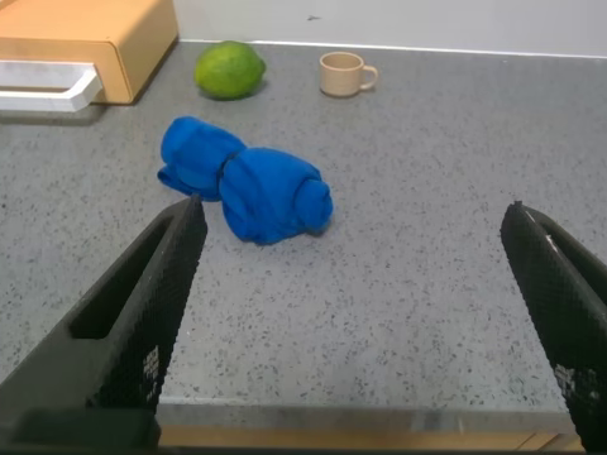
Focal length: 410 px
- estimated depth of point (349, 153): 438 millimetres
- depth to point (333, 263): 330 millimetres
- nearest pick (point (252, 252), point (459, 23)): point (252, 252)
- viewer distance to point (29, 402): 65 millimetres
